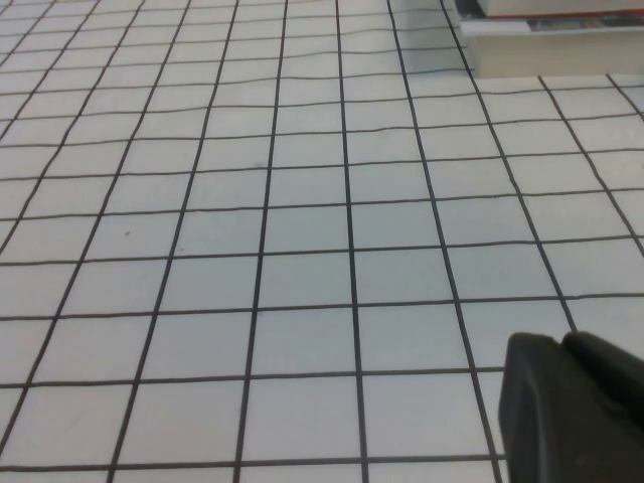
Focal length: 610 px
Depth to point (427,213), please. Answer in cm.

About 37.2 cm

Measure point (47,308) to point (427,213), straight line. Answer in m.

About 0.225 m

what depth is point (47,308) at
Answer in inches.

About 13.6 in

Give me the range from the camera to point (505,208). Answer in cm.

About 36.7 cm

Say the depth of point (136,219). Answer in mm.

About 397 mm

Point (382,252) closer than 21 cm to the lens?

Nope

